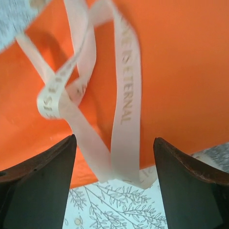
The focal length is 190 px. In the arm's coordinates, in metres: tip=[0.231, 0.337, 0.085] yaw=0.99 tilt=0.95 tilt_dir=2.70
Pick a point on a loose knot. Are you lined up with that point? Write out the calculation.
Loose knot: at (52, 100)
Going straight down, the gripper lands at: (121, 139)
Gap right in the picture ≈ -0.049 m
Gap up in the picture ≈ 0.033 m
Picture right, in the arm's axes = (cos(yaw), sin(yaw)) = (cos(0.99), sin(0.99)) = (0.549, 0.836)
Picture up, in the arm's axes = (-sin(yaw), cos(yaw)) = (-0.836, 0.549)
Move = gap right * picture right + gap up * picture up = -0.049 * (0.549, 0.836) + 0.033 * (-0.836, 0.549) = (-0.054, -0.023) m
Target = tip + move = (0.231, 0.337) + (-0.054, -0.023) = (0.177, 0.314) m
Distance to move = sqrt((-0.054)^2 + (-0.023)^2) = 0.059 m
Lined up (within 0.02 m)? 0.059 >= 0.02, so no
